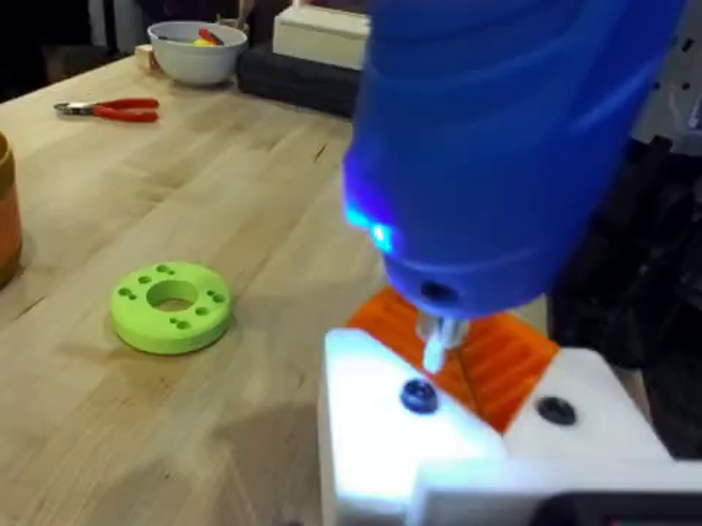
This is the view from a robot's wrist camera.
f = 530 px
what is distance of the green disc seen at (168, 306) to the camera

16.2 in

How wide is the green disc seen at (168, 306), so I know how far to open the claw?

3.3 in

